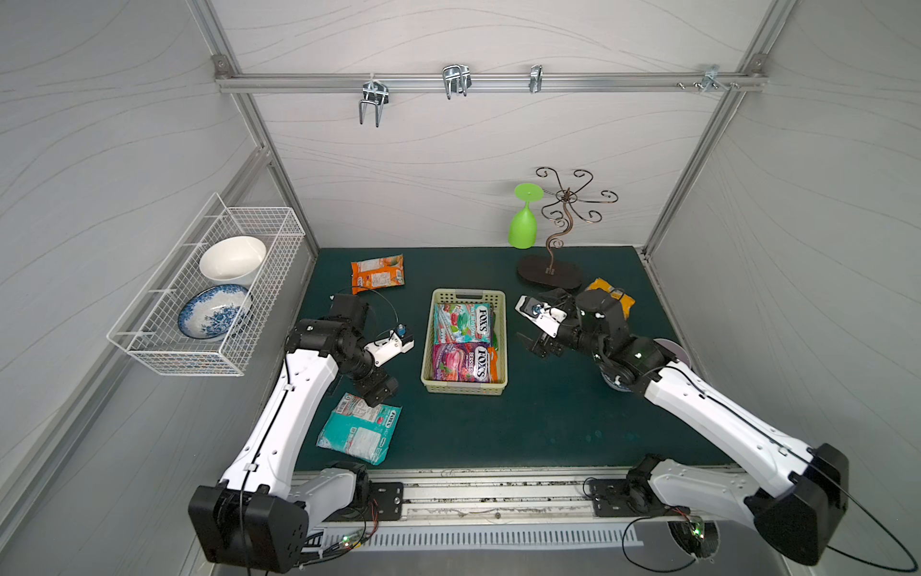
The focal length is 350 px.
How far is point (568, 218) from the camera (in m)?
0.984
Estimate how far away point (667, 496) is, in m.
0.618
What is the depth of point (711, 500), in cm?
53.3
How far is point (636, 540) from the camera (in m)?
0.712
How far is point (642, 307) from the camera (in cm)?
108.6
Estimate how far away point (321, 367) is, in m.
0.487
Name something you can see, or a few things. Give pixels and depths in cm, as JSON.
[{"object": "teal Fox's mint candy bag", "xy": [455, 323], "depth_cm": 96.9}, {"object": "teal candy bag back side", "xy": [362, 427], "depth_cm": 83.1}, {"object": "pale green plastic basket", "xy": [465, 341], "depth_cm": 94.1}, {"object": "purple Fox's berries candy bag", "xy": [464, 362], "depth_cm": 90.7}, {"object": "blue patterned plate bowl", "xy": [213, 312], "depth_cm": 66.4}, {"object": "white bowl", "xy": [229, 259], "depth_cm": 72.3}]
